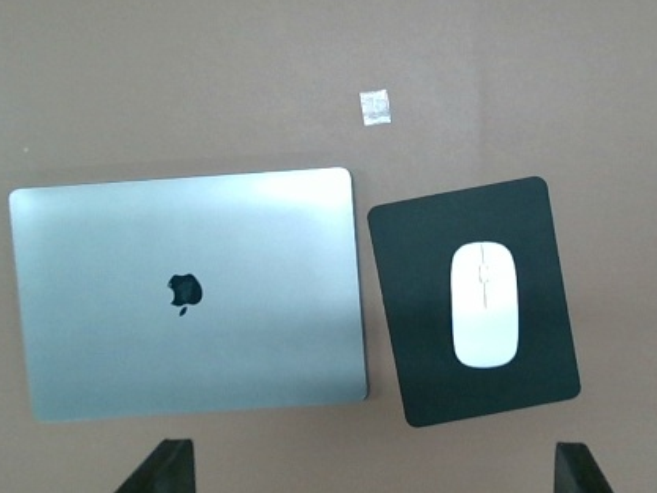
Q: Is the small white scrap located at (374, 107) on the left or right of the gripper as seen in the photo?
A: left
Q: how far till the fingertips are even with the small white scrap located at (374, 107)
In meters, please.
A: 0.391 meters
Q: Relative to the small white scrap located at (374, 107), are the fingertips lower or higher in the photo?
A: lower
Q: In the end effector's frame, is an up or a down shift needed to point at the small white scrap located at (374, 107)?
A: up
